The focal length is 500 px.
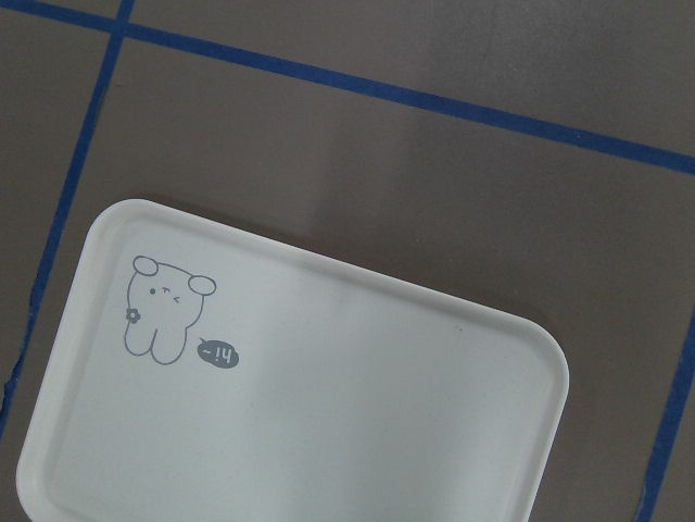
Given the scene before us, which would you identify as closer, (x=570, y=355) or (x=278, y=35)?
(x=570, y=355)

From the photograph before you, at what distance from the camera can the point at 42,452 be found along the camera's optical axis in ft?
1.093

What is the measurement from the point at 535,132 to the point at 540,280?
8.9 cm

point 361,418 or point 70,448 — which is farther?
point 70,448

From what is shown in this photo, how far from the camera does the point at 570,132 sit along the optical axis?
0.979 ft

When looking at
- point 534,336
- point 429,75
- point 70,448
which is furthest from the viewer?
point 70,448

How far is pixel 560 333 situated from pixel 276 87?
0.767ft

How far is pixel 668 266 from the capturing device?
0.288 m

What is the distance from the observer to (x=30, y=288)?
1.136 ft

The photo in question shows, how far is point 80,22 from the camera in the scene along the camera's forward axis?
1.144 ft

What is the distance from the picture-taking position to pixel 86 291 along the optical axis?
33.2cm

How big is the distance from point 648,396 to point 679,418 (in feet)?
0.066

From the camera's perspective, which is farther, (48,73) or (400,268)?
(48,73)

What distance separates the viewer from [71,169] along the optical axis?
1.133ft

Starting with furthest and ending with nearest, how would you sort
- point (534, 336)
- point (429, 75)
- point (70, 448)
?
point (70, 448)
point (429, 75)
point (534, 336)

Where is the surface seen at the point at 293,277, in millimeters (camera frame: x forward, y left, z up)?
(317, 34, -12)

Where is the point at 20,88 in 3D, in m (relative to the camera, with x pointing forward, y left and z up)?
(0.353, 0.232, 0.121)

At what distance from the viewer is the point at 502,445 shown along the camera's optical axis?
0.967ft

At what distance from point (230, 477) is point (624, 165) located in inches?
12.08

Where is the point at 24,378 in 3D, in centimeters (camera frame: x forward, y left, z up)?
(34.4, 22.3, -8.3)

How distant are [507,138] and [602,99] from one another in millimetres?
59

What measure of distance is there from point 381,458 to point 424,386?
0.168ft

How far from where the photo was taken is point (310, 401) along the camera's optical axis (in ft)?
1.026
